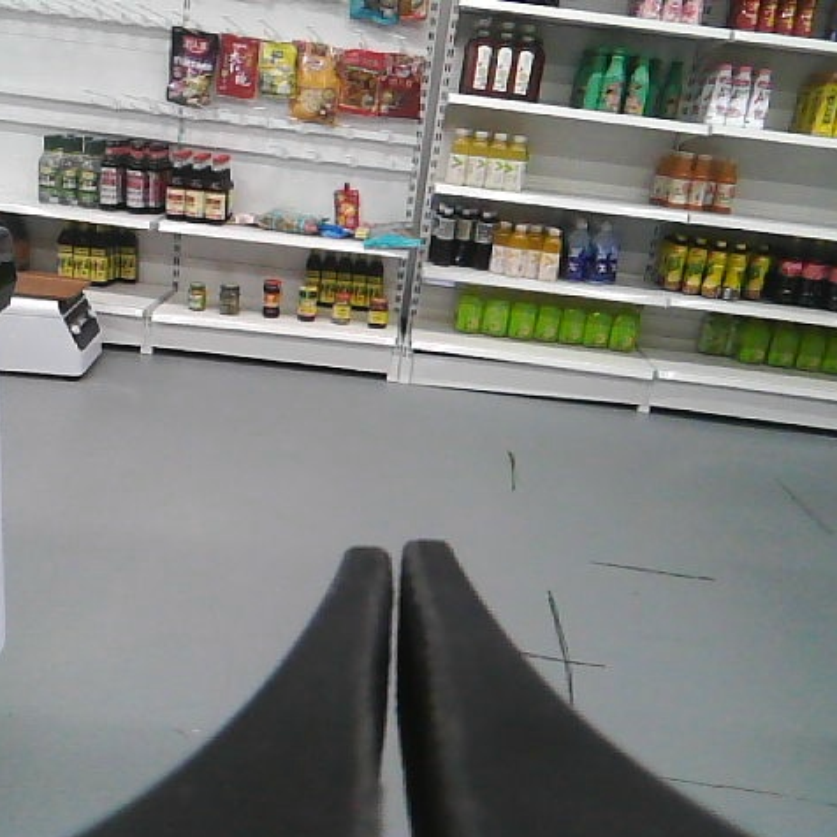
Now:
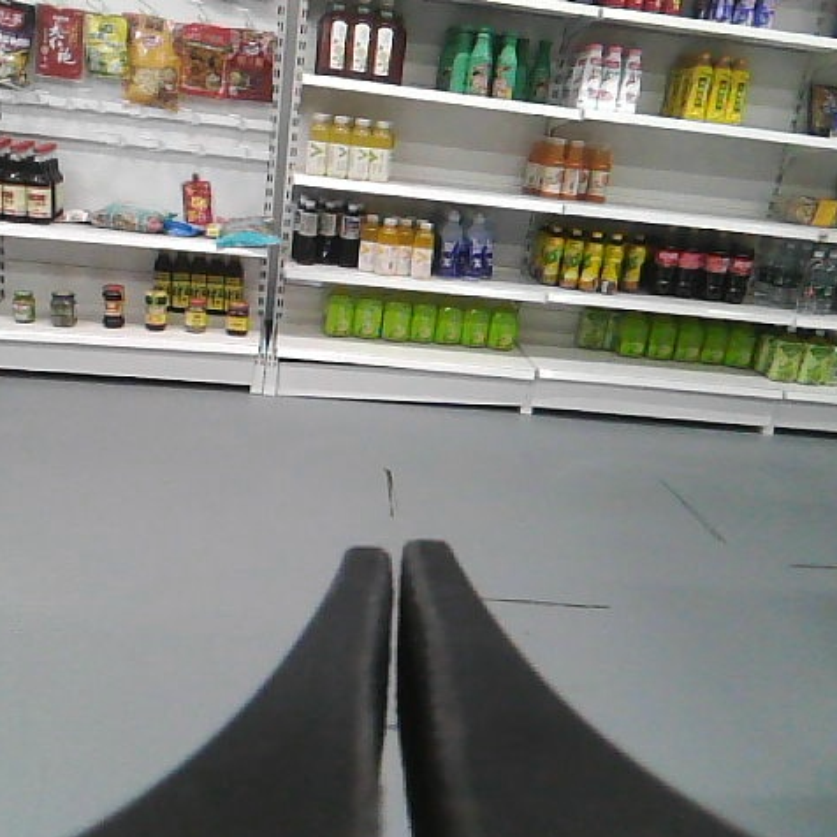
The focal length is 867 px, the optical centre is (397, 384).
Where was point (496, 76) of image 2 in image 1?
[628, 94]
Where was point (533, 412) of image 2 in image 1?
[651, 410]
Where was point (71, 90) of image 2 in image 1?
[245, 108]
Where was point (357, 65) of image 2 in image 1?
[499, 85]
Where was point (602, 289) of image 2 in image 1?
[724, 296]
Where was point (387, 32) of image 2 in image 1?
[528, 55]
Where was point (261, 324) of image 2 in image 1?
[397, 319]
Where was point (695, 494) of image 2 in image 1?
[807, 492]
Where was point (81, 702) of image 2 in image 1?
[259, 608]
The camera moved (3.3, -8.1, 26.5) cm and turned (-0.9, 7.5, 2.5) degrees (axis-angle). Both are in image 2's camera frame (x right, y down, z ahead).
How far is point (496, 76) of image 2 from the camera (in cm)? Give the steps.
Match in image 1: (628, 94)
Lens distortion: small
With the camera's turn undone = (628, 94) rotated by (0.9, -7.5, -2.5) degrees = (498, 79)
Parallax in y = 79 - 76 = 3 px, too small to triangulate
Estimated depth: about 271.9 cm
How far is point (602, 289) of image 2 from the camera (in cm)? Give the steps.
Match in image 1: (724, 296)
Lens distortion: small
With the camera's turn undone = (724, 296) rotated by (0.9, -7.5, -2.5) degrees = (596, 275)
Parallax in y = 275 - 289 = -14 px
Pixels from centre = 275 - 384 = -109 px
Depth = (focal length * move down - pixels from centre * move ahead) / parallax = (867 * (-8.1) - (-109) * 26.5) / (-14) = (-7022.7 - (-2888.5)) / (-14) = -4134.2 / (-14) = 295.3 cm
